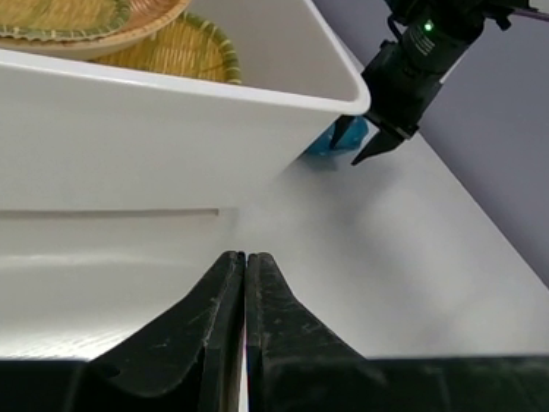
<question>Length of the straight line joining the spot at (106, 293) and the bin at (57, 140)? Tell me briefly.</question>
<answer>Roughly 12.7 cm in a straight line.</answer>
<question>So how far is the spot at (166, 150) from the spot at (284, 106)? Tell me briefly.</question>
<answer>approx 8.4 cm</answer>
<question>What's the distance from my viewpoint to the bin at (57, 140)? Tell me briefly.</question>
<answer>Somewhere near 33.2 cm.</answer>
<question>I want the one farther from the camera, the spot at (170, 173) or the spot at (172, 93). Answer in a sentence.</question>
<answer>The spot at (170, 173) is deeper.</answer>
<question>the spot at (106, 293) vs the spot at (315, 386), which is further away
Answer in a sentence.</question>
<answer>The spot at (106, 293) is further away.</answer>
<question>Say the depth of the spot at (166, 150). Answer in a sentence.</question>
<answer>The depth is 38.1 cm.</answer>
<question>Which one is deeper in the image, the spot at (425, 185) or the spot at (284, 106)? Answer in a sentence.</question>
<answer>The more distant is the spot at (425, 185).</answer>
